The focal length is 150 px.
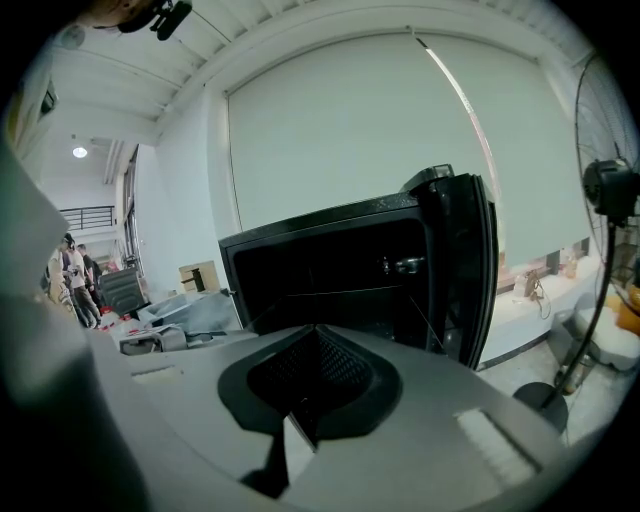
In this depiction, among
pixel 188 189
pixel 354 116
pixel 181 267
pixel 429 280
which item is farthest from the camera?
pixel 181 267

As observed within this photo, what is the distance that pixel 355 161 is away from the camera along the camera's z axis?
73.7 centimetres

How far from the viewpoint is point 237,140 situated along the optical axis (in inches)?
36.55

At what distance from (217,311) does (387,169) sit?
1249mm

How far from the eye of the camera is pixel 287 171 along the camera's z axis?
2.830ft

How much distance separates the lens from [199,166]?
32.56 inches

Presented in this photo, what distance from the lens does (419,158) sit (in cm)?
63.2

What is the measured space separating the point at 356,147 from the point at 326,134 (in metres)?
0.20

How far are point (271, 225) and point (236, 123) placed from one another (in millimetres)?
1358

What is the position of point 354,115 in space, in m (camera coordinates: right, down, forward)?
(0.204, -0.794, 0.678)

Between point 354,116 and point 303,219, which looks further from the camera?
point 354,116

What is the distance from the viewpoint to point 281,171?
0.87 metres

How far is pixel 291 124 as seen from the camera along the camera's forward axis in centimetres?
79.2

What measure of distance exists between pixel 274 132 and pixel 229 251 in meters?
1.00

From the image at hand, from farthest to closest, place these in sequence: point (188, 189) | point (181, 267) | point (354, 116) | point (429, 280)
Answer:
point (181, 267) → point (188, 189) → point (354, 116) → point (429, 280)

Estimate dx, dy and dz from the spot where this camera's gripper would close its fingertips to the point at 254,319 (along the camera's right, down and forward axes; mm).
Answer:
(-126, 83, 176)

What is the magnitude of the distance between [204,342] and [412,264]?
0.30 m

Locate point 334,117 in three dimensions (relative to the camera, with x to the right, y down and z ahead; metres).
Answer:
(0.091, -0.802, 0.711)

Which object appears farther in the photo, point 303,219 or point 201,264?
point 201,264

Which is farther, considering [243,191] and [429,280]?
[243,191]

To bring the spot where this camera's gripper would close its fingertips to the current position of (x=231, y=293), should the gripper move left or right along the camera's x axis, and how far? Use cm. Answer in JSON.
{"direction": "left", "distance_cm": 16.8}

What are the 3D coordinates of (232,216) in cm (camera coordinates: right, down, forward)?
(-64.4, -27.4, 101.8)

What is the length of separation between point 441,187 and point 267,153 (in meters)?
1.08

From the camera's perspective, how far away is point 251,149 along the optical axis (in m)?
0.91

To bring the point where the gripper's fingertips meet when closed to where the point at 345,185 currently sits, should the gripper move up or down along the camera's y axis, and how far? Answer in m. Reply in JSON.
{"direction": "up", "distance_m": 0.426}

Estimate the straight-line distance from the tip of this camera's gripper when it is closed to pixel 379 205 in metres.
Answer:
0.15

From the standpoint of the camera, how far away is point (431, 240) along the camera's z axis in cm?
15.7
